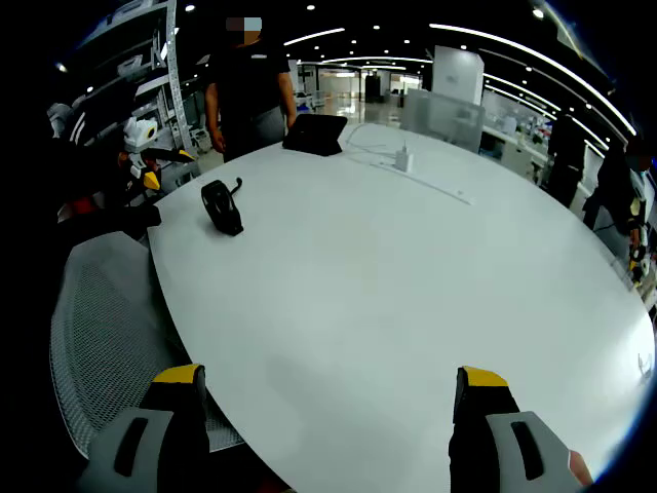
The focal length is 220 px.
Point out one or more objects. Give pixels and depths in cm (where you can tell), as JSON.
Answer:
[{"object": "person", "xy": [248, 86]}, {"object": "mesh chair", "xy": [114, 329]}, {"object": "tape measure", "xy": [223, 203], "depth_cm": 33.9}]

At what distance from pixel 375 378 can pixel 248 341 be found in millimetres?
144

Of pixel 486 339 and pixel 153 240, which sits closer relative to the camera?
pixel 486 339

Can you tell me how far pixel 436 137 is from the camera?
94.2 centimetres

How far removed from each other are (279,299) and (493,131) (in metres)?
2.708

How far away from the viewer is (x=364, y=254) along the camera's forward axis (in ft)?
1.013

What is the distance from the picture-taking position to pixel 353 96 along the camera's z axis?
4263mm

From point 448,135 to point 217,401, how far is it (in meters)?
1.332

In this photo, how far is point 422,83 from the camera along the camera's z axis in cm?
318.0

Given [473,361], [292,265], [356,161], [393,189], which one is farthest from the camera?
[356,161]

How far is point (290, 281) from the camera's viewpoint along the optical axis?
0.280 m

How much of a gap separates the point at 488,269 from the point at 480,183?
0.351 metres

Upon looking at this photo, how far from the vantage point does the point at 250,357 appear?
0.210 meters

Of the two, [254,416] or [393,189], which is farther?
[393,189]

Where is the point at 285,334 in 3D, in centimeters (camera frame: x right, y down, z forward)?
(-5.1, 8.3, 23.0)

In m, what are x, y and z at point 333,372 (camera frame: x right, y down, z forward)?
(0.002, 0.113, 0.201)

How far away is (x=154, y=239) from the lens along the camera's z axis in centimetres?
36.9

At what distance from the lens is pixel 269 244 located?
32.9cm
